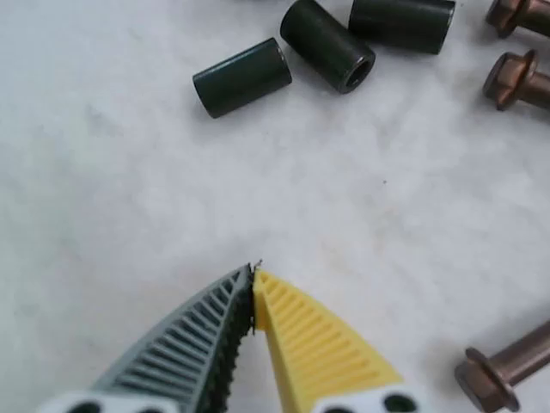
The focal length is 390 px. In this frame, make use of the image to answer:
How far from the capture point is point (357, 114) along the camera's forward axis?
0.15 metres

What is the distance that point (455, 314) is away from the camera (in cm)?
12.9

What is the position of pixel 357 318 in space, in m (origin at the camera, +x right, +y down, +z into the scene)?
(0.028, 0.038, 0.134)

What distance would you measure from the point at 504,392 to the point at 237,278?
0.09m

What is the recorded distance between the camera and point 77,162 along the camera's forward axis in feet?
0.54

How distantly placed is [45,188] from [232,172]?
0.272ft

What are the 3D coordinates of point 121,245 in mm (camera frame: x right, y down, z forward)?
(-61, 15, 155)

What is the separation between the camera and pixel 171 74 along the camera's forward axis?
0.538 feet

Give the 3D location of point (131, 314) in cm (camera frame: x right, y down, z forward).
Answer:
(-5.5, 4.1, 14.9)

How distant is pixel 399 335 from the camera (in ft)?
0.43

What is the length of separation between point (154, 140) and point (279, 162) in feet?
0.18

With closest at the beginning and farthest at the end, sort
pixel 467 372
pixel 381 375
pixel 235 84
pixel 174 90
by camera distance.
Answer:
pixel 381 375 < pixel 467 372 < pixel 235 84 < pixel 174 90

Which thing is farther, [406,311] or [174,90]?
[174,90]

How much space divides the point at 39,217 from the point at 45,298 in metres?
0.03

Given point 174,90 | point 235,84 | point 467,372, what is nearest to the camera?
point 467,372

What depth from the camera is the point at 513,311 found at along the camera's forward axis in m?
0.13

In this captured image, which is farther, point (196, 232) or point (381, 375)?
point (196, 232)

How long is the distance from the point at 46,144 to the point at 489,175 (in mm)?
178

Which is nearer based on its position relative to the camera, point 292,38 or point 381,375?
point 381,375

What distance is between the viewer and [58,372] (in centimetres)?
15.1

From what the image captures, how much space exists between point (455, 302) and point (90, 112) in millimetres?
162

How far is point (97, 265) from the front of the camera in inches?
6.12

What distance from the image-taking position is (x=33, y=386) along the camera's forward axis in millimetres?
152
